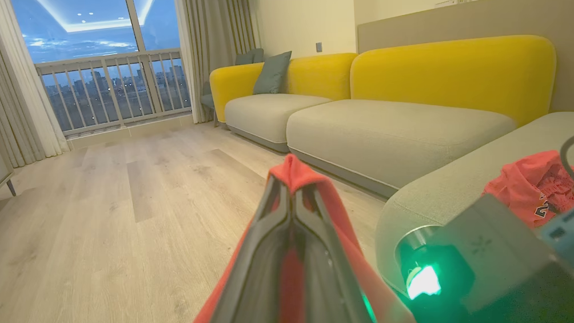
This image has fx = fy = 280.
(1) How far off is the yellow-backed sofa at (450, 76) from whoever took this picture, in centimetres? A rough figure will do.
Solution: 151 centimetres.
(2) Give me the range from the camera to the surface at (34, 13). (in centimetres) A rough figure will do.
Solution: 305 centimetres.
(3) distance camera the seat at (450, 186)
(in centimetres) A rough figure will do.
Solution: 65 centimetres.
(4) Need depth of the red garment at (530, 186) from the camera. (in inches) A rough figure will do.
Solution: 18 inches.
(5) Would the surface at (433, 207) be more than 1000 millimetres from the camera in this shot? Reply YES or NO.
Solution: NO.
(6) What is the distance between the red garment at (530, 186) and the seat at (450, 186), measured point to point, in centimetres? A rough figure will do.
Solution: 19 centimetres.
